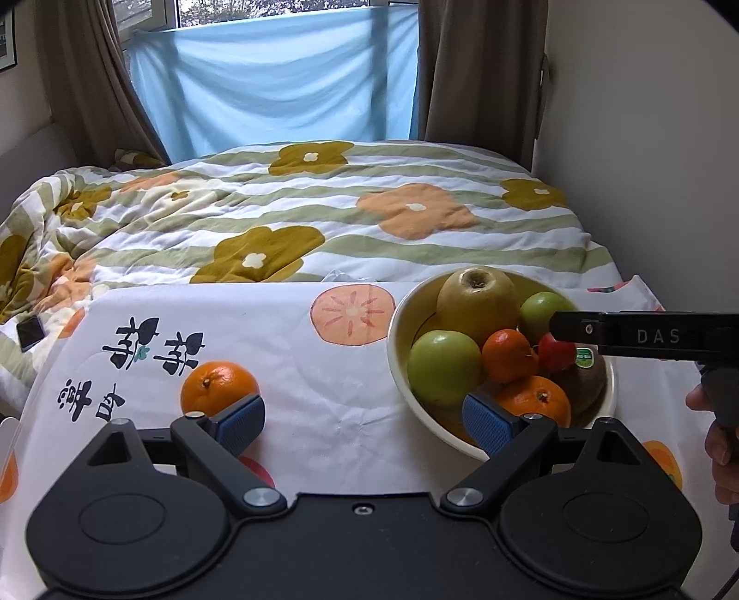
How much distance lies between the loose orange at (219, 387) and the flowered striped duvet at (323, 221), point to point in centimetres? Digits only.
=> 63.1
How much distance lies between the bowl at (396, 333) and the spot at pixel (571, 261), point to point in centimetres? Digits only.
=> 61.3
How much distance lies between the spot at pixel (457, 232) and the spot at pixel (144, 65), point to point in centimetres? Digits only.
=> 159.2
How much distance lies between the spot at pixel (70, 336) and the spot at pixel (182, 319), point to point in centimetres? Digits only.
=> 16.6
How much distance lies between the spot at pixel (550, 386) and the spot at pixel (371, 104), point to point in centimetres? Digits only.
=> 150.0
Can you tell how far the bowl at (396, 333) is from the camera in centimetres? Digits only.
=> 27.0
